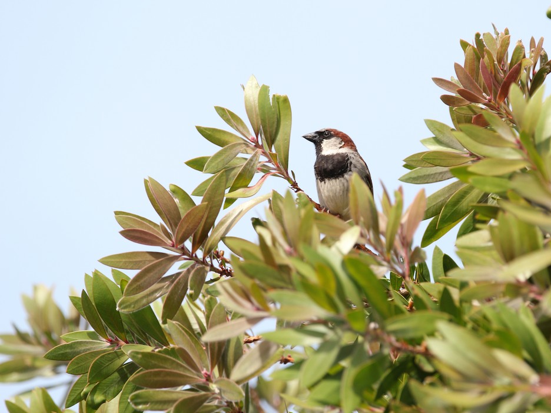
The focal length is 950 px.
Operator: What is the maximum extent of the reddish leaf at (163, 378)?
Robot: 2.2 inches
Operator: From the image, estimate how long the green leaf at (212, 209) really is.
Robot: 2.7 inches
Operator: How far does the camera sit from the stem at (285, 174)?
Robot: 35.6 inches
